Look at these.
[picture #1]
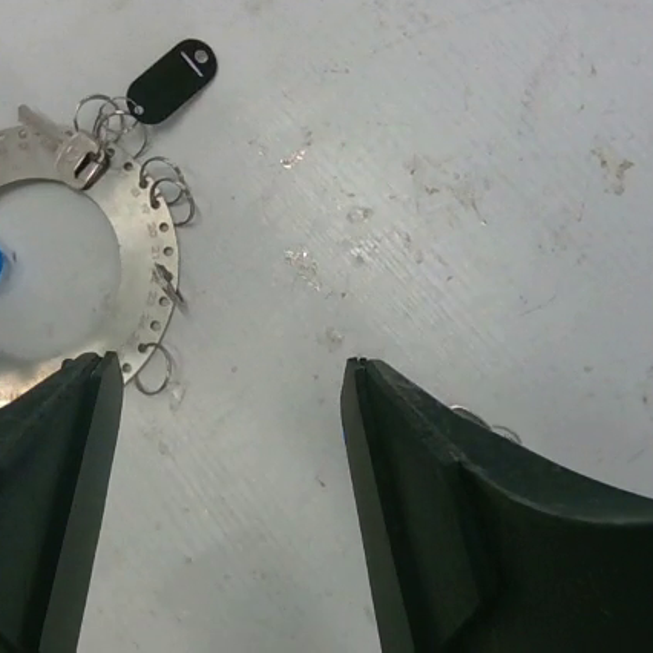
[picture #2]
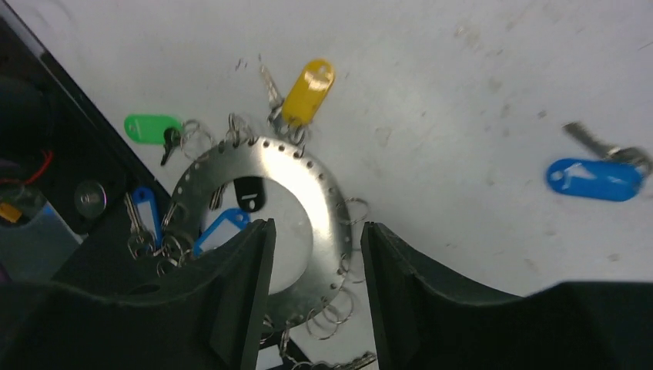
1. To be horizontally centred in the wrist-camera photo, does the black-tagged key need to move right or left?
right
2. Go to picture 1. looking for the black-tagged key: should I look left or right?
left
